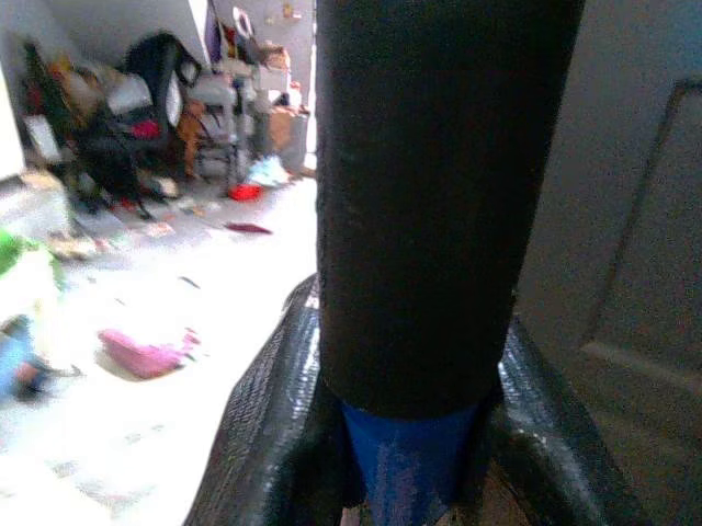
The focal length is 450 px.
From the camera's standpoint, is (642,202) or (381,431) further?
(642,202)

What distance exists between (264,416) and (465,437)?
28mm

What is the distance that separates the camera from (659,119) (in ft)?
1.692

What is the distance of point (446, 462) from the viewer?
63 mm

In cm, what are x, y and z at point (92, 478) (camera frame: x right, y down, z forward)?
(-60.8, 51.5, 104.7)

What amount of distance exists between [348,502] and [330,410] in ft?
0.059

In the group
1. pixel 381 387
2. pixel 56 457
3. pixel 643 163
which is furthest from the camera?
pixel 56 457

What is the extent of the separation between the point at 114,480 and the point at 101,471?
47mm

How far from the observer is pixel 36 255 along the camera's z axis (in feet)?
4.017

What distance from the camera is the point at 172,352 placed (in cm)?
138.1

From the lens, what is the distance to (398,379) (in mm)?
56

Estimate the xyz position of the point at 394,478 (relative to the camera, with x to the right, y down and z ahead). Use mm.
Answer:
(6, 31, 63)

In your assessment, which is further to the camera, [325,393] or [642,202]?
[642,202]

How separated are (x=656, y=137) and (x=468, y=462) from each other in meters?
0.597

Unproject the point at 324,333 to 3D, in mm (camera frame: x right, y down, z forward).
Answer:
(-4, 10, 61)

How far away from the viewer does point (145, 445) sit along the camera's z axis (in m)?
1.139

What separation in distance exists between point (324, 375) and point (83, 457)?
1.309 meters

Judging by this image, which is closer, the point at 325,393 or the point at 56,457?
the point at 325,393

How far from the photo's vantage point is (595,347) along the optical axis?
64.2cm

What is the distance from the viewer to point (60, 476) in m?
1.047

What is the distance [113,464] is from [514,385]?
1.280 metres

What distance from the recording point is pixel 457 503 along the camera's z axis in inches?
3.06

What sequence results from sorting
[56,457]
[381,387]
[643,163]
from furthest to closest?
[56,457]
[643,163]
[381,387]
